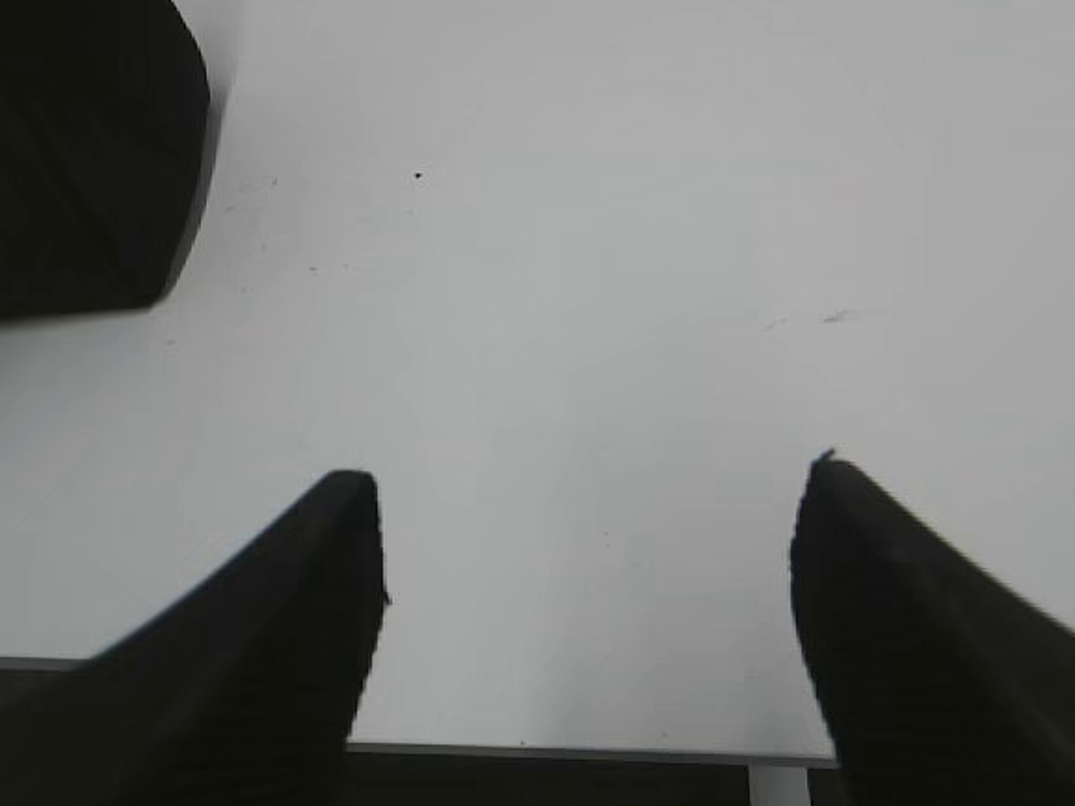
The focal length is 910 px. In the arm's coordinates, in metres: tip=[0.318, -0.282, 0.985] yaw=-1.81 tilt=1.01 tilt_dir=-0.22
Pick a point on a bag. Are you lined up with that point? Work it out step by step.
Bag: pixel (86, 125)
Where the gripper would land if it went straight down: (603, 792)
Error right in the picture ≈ -0.202 m
Error up in the picture ≈ 0.238 m
Picture right, in the arm's axes = (cos(yaw), sin(yaw)) = (cos(-1.81), sin(-1.81)) = (-0.237, -0.972)
Picture up, in the arm's axes = (-sin(yaw), cos(yaw)) = (0.972, -0.237)
Move = error right × picture right + error up × picture up = -0.202 × (-0.237, -0.972) + 0.238 × (0.972, -0.237) = (0.279, 0.140) m
Goal = tip + move = (0.318, -0.282) + (0.279, 0.140) = (0.597, -0.142) m
Distance to move = √(0.279² + 0.140²) = 0.312 m
Lined up (within 0.02 m)? 0.312 ≥ 0.02, so no
